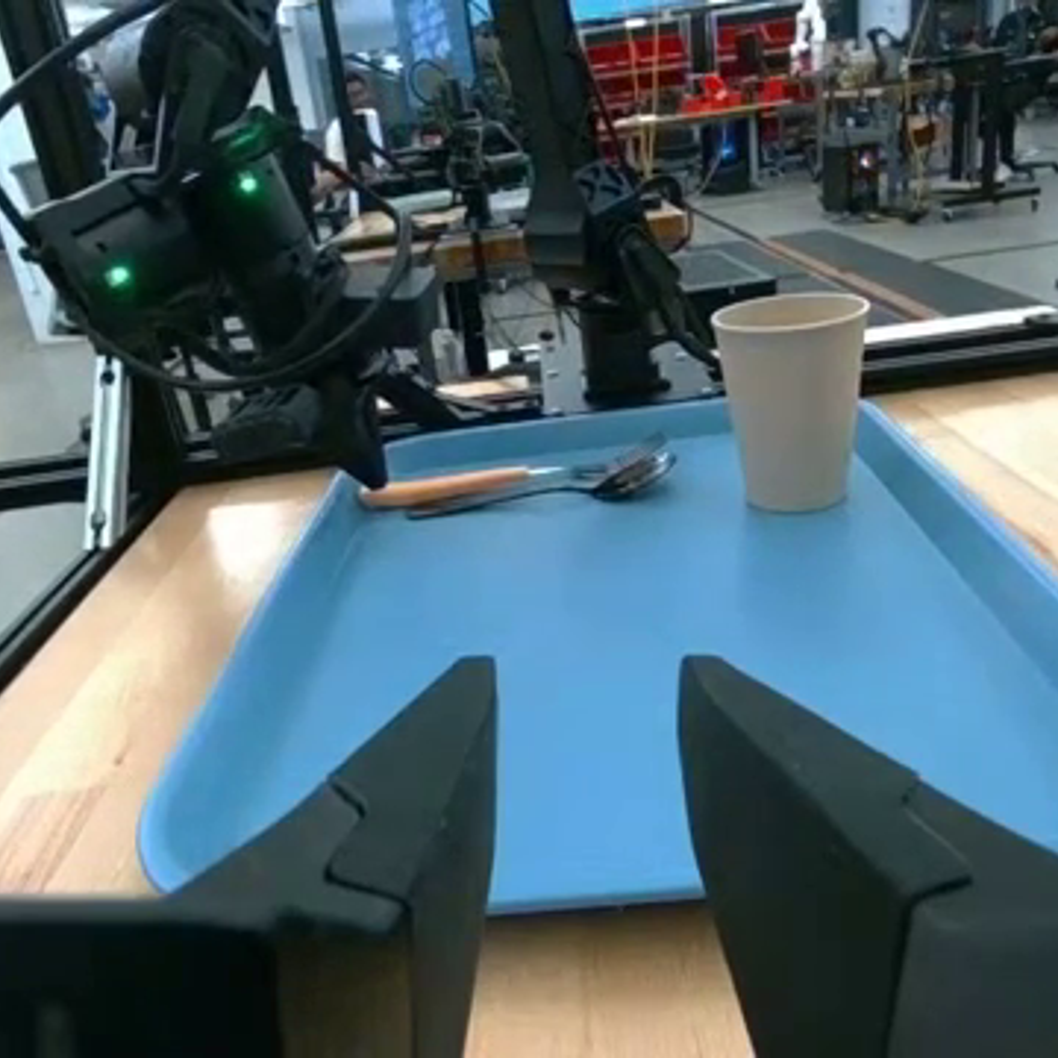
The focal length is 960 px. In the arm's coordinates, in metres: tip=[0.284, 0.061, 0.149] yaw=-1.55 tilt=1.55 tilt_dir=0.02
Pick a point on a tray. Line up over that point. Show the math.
Tray: pixel (659, 648)
Where the gripper would land: below the image
Error right in the image ≈ 0.032 m
Error up in the image ≈ 0.273 m
Image right, in the arm's axes = (cos(yaw), sin(yaw)) = (cos(-1.55), sin(-1.55)) = (0.021, -1.000)
Image up, in the arm's axes = (-sin(yaw), cos(yaw)) = (1.000, 0.021)
Move = error right · image right + error up · image up = 0.032 · (0.021, -1.000) + 0.273 · (1.000, 0.021) = (0.274, -0.026) m
Target = tip + move = (0.284, 0.061) + (0.274, -0.026) = (0.558, 0.035) m
Distance to move = √(0.274² + (-0.026)²) = 0.275 m
Lined up to begin with (within 0.02 m)? 0.275 ≥ 0.02, so no
